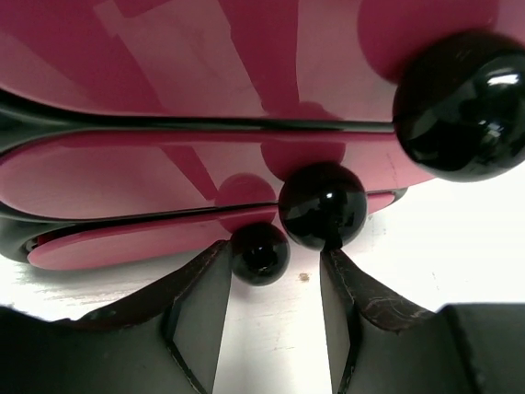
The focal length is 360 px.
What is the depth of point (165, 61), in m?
0.06
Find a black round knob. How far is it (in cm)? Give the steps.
Pixel: (473, 98)
Endpoints: (473, 31), (473, 180)
Apparent size = 180 − 31 = 149 px
Physical size ≈ 2.9 cm
Depth = focal length × physical size / apparent size = 360 × 2.9 / 149 = 7.0 cm
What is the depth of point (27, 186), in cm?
8.4
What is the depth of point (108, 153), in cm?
8.2
